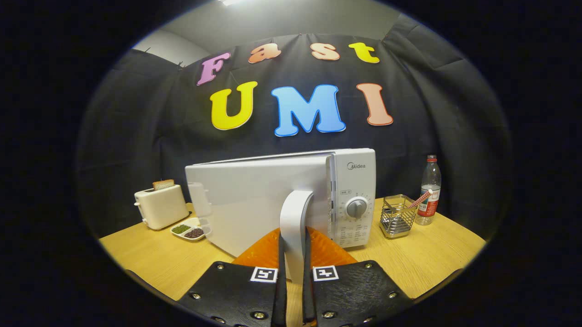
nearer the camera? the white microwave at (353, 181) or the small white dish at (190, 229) white microwave
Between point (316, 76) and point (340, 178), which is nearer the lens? point (340, 178)
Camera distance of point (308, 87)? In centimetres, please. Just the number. 67.6
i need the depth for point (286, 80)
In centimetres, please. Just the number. 69.3
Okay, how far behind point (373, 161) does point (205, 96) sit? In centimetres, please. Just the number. 53.8
